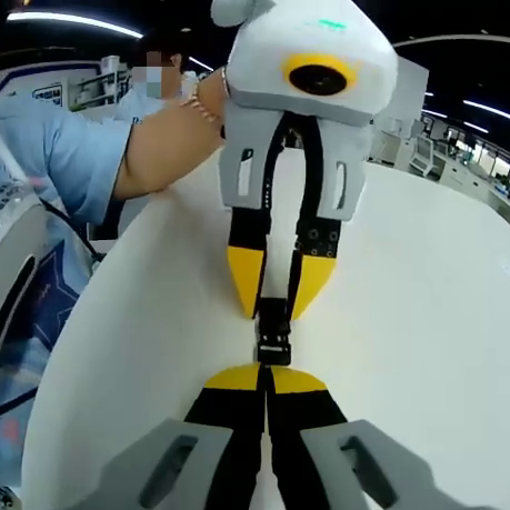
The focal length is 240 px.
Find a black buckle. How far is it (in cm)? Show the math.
Location: (272, 328)
Endpoints: (257, 331), (289, 331)
Size in pixels = 289 - 257 = 32 px
Actual size: about 1.9 cm
Depth = focal length * actual size / size in pixels = 240 * 1.9 / 32 = 14.2 cm
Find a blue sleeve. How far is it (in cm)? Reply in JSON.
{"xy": [80, 150], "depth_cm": 18.1}
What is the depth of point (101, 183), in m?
0.22
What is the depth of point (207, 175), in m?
0.36
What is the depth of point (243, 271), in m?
0.14
